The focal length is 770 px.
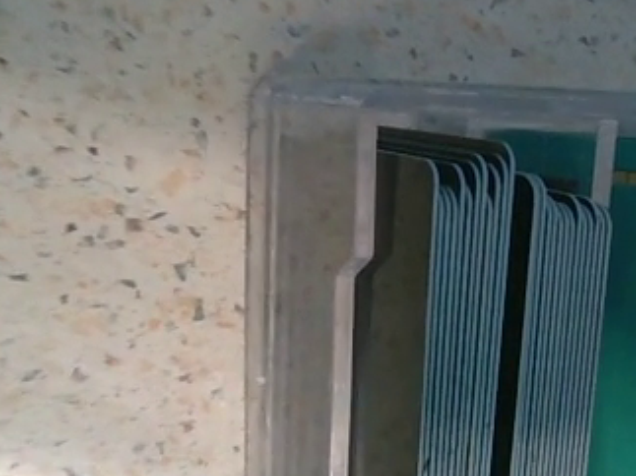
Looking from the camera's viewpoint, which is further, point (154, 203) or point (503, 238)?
point (154, 203)

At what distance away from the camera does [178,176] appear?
153mm

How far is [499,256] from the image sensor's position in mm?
97

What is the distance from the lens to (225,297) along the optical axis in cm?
15.8

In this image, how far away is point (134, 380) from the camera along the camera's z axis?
0.526 ft

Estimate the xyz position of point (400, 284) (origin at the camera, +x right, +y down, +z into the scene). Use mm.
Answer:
(11, 6, 104)

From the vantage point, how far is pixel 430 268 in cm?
9.6

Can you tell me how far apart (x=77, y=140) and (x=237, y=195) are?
31 millimetres

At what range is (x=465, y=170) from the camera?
0.315 ft

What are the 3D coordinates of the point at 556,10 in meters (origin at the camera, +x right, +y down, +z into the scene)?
(0.047, -0.045, 0.149)

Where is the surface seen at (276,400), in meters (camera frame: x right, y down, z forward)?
(-0.008, 0.034, 0.161)

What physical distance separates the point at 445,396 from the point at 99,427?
8.9cm

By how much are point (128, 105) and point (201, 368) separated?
54 millimetres

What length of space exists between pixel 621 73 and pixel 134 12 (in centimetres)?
9.6

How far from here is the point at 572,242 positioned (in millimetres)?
99

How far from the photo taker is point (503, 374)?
0.339ft

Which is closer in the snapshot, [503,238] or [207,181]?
[503,238]

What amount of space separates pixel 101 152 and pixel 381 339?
0.234 feet

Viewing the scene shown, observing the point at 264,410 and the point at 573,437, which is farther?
the point at 264,410

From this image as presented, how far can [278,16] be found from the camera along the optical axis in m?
0.148
